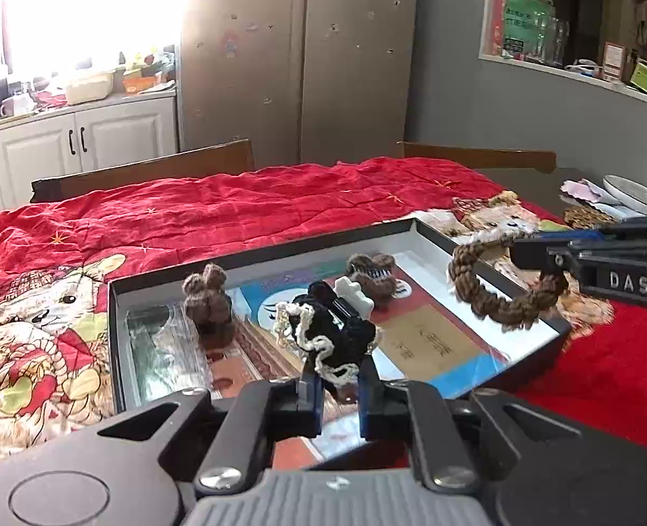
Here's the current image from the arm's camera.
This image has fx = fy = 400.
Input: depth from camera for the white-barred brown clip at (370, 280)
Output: 0.327 m
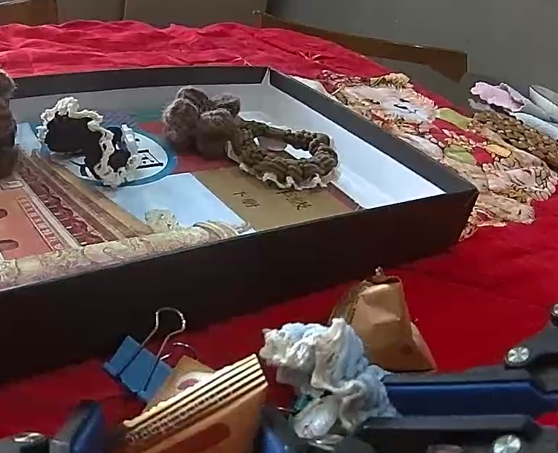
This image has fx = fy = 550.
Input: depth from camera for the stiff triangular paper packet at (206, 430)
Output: 0.134 m
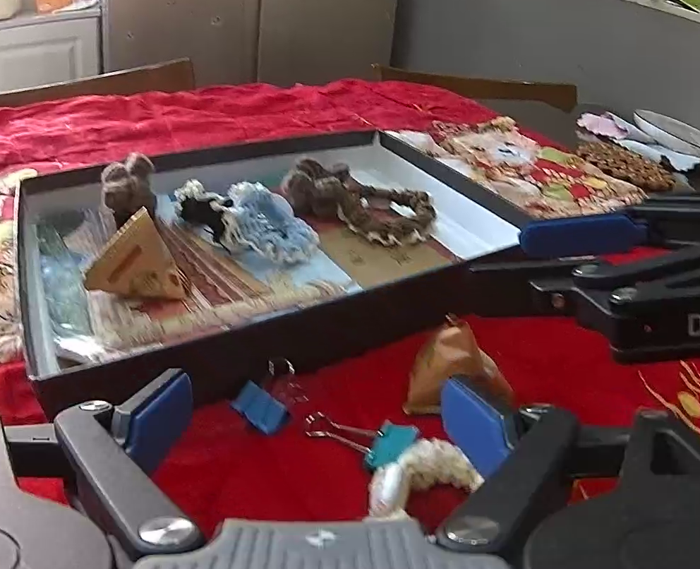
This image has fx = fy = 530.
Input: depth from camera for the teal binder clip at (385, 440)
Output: 0.223 m
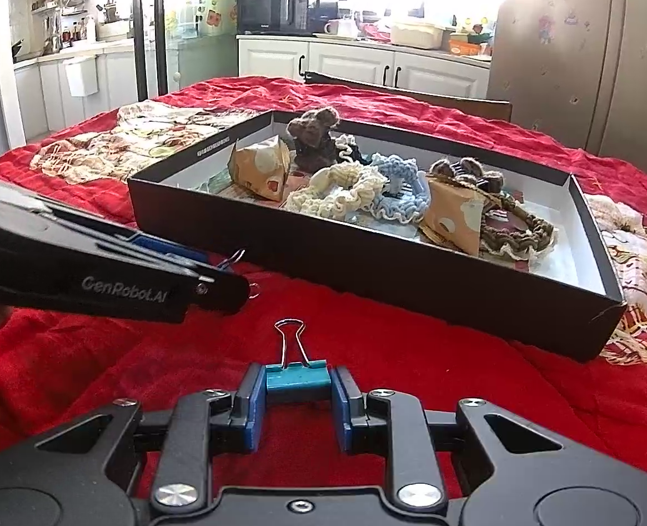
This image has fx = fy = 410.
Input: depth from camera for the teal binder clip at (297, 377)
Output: 0.132 m
